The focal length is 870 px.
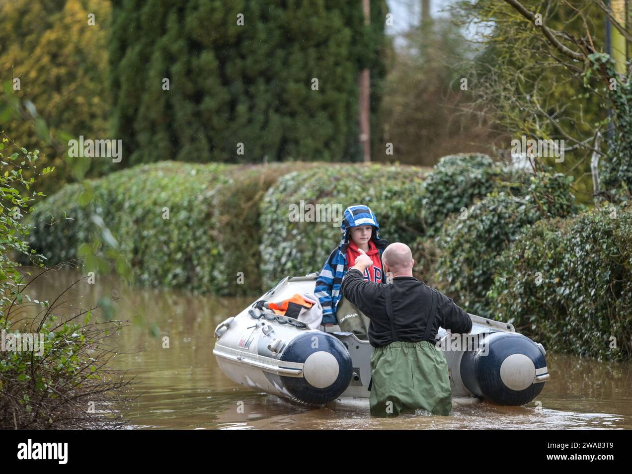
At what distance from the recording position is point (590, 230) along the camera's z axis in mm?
9721

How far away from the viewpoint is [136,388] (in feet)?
29.2

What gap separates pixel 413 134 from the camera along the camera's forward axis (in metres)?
29.2

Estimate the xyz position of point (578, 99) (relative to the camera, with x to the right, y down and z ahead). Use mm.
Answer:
(5409, -2830, 17847)

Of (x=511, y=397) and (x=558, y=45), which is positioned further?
(x=558, y=45)

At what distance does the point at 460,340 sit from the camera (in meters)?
7.75

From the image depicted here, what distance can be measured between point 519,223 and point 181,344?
4971mm

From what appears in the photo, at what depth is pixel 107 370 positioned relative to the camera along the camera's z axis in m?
6.95

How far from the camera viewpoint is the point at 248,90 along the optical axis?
26.8m

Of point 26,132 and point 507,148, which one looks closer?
point 507,148

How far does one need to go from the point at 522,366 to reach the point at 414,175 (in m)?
9.10

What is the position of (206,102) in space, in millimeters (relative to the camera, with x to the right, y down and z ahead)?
(-3300, -4048, 26092)

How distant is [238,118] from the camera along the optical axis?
86.1 feet

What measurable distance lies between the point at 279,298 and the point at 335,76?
19.2 meters

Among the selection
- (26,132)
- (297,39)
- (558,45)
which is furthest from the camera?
(26,132)

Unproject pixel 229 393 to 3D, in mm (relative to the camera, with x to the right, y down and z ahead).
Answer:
(-886, 1602, 8851)

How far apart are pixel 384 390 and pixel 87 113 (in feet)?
104

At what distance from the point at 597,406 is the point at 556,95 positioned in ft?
28.8

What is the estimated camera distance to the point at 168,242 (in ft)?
66.6

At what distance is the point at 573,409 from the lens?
7548 millimetres

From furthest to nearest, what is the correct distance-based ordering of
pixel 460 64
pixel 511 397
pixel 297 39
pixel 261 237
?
1. pixel 297 39
2. pixel 261 237
3. pixel 460 64
4. pixel 511 397

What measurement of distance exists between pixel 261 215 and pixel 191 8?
11366mm
